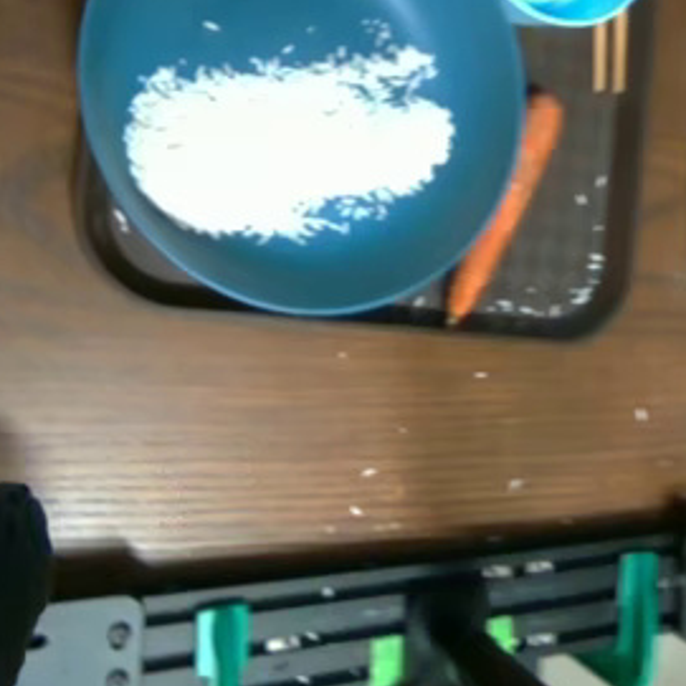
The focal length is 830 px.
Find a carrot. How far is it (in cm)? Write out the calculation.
Position in the image: (545, 112)
Edges: (457, 323), (553, 97)
Span in the image = √((553 - 457)² + (323 - 97)²) = 246 px
Real span ≈ 12.8 cm
Distance from the camera = focal length × real span / span in the image = 830 × 12.8 / 246 = 43.2 cm
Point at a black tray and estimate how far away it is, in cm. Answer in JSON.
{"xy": [558, 289], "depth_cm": 46.1}
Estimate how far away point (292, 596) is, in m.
0.378
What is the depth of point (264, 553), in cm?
39.0
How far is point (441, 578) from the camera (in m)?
0.410
